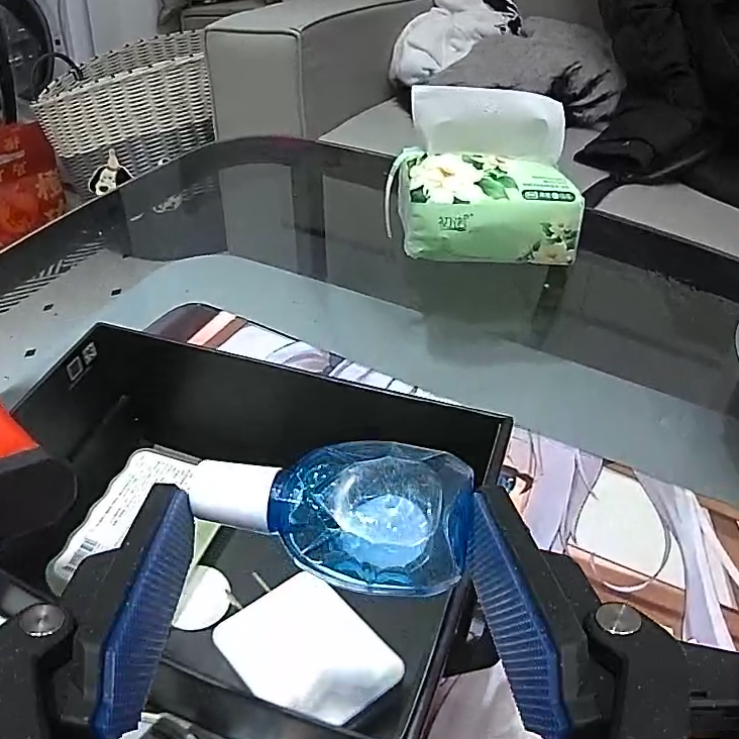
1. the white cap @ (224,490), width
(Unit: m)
0.012 m
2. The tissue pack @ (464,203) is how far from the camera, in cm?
38.4 cm
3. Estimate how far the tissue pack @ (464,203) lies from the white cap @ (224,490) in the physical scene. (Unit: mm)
312 mm
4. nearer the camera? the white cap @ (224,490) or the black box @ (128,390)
the white cap
